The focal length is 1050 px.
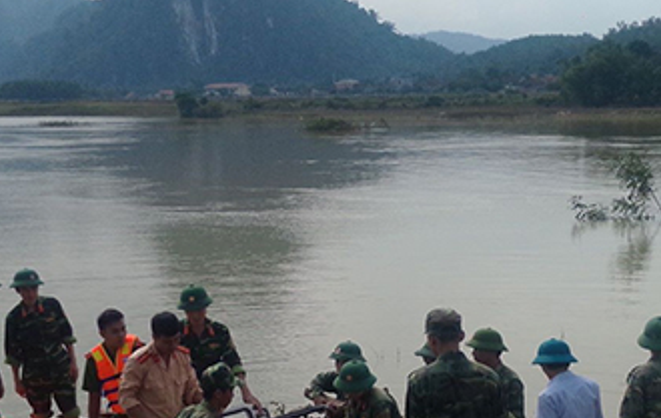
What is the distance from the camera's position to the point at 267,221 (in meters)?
27.2

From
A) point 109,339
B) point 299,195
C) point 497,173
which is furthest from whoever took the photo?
point 497,173

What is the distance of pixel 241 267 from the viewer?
2042cm

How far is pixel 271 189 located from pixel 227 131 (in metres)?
38.8

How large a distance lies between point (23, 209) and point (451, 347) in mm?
27569

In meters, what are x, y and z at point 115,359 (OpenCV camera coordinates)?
(-1.73, 1.21, 8.47)

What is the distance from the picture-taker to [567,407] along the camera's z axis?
6175mm

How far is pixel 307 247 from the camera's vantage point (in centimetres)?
2279

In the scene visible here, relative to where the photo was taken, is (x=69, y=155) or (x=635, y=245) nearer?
(x=635, y=245)

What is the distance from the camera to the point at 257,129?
76.2m

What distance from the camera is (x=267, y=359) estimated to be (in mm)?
13431

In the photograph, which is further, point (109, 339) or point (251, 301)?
point (251, 301)

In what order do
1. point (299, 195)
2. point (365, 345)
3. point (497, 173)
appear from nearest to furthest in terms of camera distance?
point (365, 345), point (299, 195), point (497, 173)

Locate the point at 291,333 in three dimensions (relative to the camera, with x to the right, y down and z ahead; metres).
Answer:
(-0.55, 1.76, 14.83)

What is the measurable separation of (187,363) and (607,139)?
172 ft

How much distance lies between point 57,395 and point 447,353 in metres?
5.18

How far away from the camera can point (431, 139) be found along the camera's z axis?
6295 cm

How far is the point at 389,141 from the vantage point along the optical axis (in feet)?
204

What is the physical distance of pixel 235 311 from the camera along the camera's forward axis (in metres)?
16.3

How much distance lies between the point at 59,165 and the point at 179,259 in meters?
28.2

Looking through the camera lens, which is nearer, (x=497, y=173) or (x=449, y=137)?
(x=497, y=173)

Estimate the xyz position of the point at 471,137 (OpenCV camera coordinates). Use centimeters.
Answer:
(856, -435, 6370)

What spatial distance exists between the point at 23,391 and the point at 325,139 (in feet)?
183
